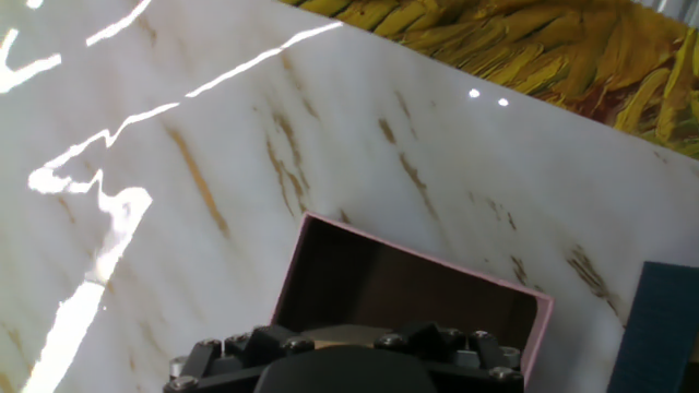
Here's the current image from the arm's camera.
Query: distance camera the pink box at pixel <327, 246>
Tell me briefly.
Result: Close to 0.344 meters.
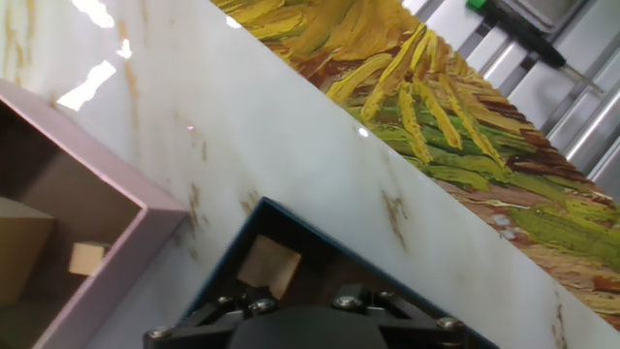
Query: distance camera the pale wooden block at pixel <268, 266>
Tell me briefly.
Result: Close to 0.290 meters.
